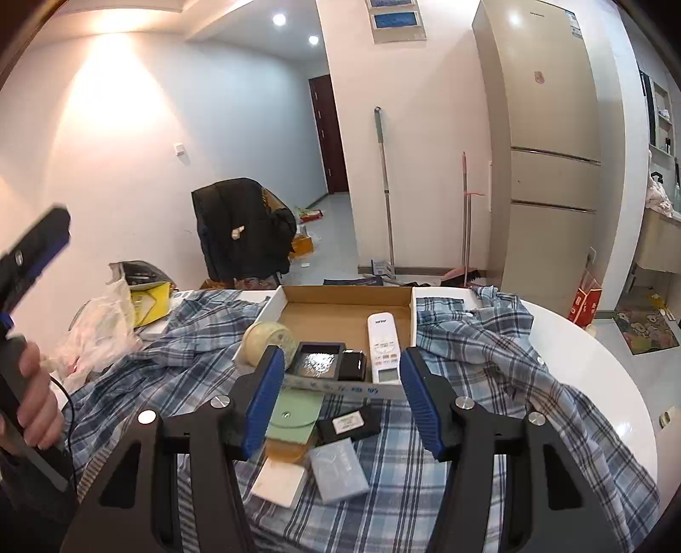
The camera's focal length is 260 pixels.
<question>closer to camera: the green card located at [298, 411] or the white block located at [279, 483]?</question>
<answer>The white block.</answer>
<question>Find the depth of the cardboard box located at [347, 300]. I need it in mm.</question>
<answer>455 millimetres.</answer>
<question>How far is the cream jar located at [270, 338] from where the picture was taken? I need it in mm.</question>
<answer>326 millimetres.</answer>
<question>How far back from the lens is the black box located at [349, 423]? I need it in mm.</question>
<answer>260 millimetres.</answer>
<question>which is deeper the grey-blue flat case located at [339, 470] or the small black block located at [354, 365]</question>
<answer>The small black block.</answer>
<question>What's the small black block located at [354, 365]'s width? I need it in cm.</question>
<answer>3.3 centimetres.</answer>
